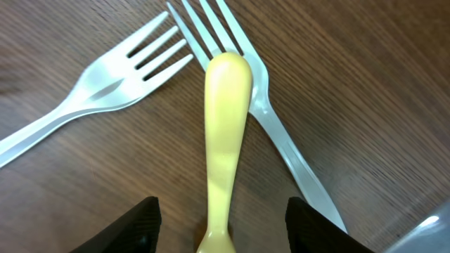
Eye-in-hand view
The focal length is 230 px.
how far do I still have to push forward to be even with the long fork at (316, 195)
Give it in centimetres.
Around 3.9 cm
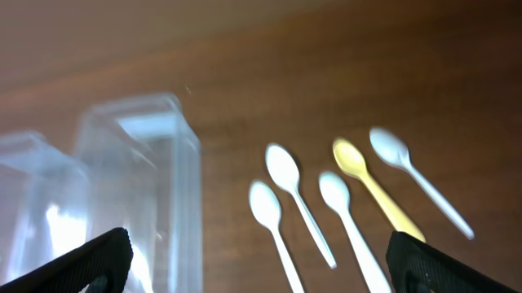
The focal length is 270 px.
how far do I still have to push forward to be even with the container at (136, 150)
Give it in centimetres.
Around 29.9 cm
